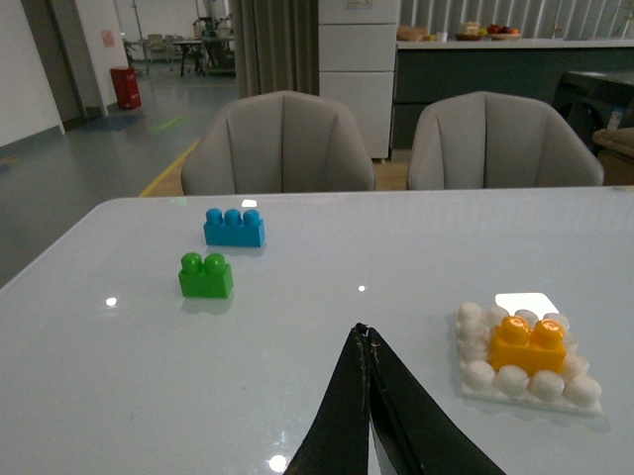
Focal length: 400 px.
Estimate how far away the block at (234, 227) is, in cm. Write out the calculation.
Actual size ≈ 10.2 cm
Endpoints: (203, 226), (263, 229)
Size in the image = √((263 − 203)² + (229 − 226)²) = 60 px
Depth = focal length × actual size ÷ size in the image = 400 × 10.2 ÷ 60 = 68.0 cm
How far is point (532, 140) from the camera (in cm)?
101.8
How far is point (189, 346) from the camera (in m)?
0.47
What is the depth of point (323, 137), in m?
1.02
